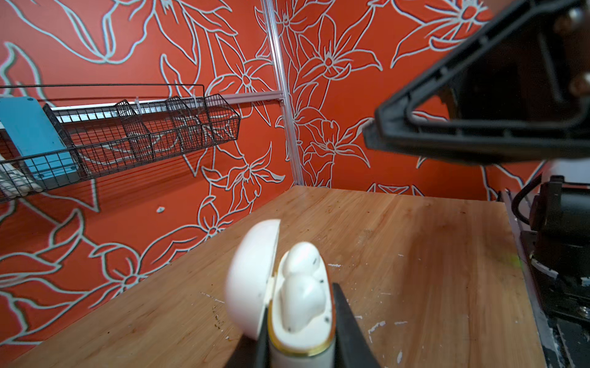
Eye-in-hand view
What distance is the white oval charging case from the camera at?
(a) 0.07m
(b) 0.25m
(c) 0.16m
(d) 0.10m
(a) 0.07m
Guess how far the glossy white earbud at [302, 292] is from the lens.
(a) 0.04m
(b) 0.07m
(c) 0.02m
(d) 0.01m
(b) 0.07m
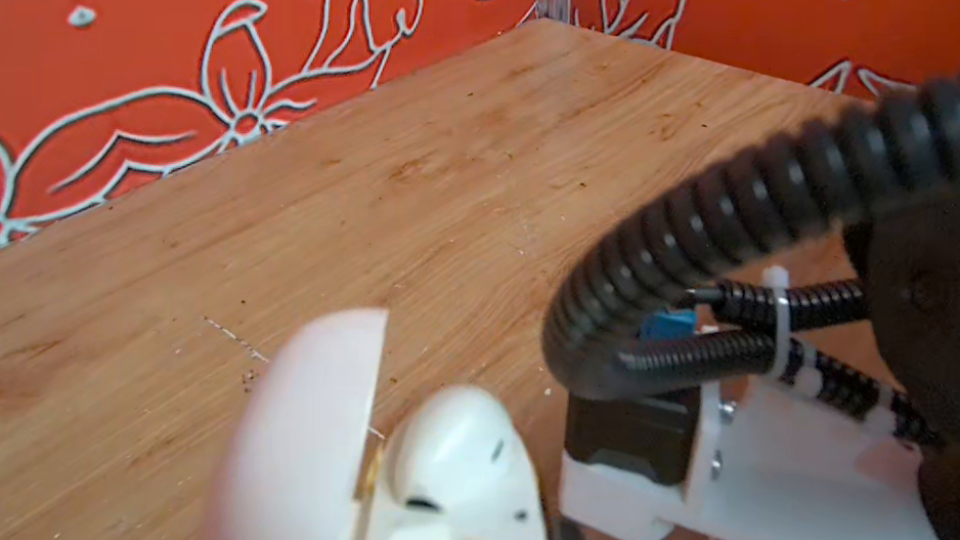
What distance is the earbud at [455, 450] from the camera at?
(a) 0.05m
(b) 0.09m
(b) 0.09m
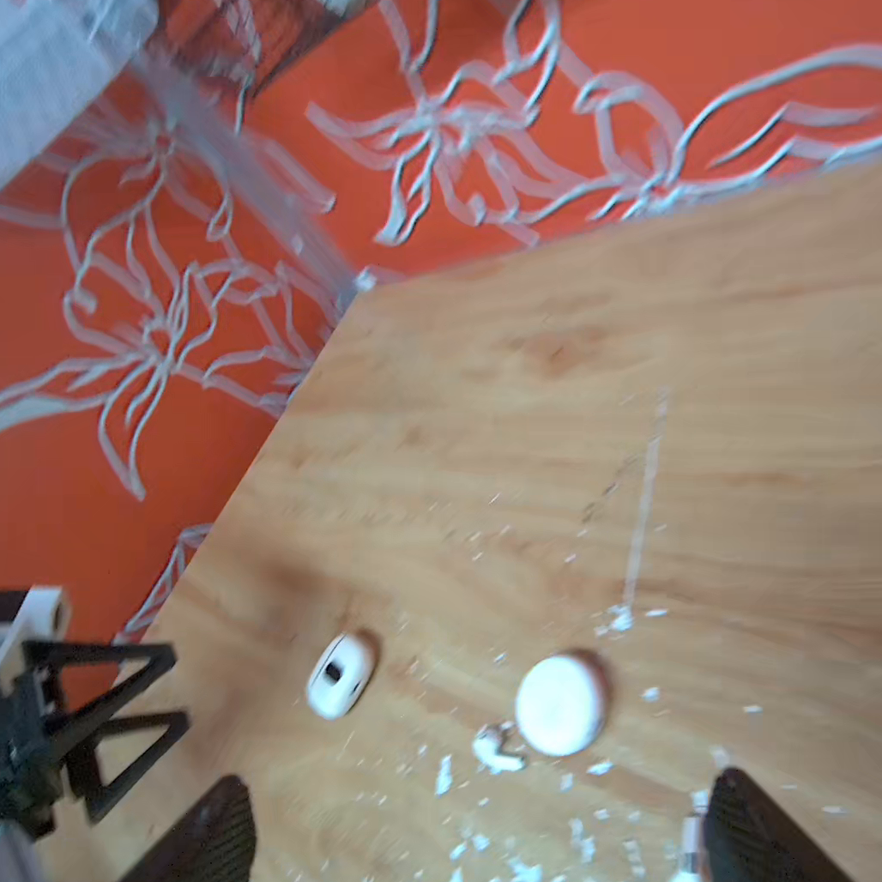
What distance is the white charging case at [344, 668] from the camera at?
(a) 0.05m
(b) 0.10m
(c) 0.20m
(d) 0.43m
(d) 0.43m
